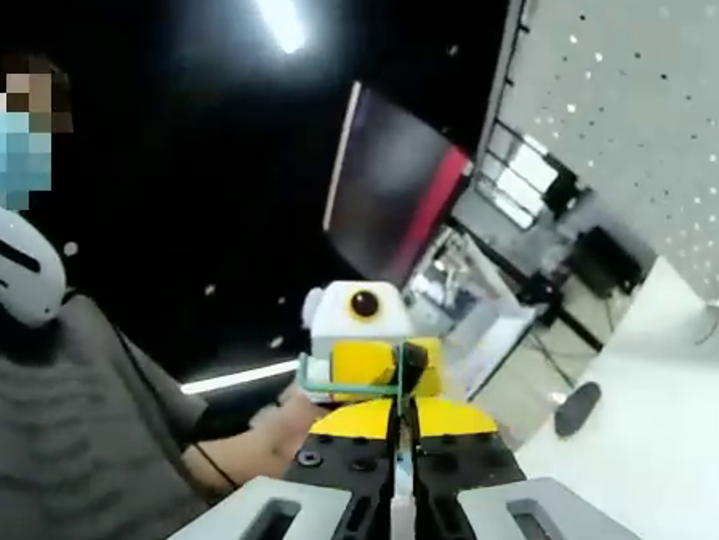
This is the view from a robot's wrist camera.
Tell me the distance from the camera to pixel (652, 372). Roughly is fine. Answer: I'd estimate 0.31 m.
Out of pixel (634, 306) and pixel (558, 478), which is closer in? Answer: Pixel (558, 478) is closest.
Less than 0.3 m from the camera: is that where pixel (658, 76) is? (yes/no) Answer: Yes
How far does the camera sit from pixel (631, 335)? Roughly is fine. Answer: 0.42 m.
How far does pixel (662, 406) sit from pixel (658, 76)? Roughly is fine. Answer: 0.35 m
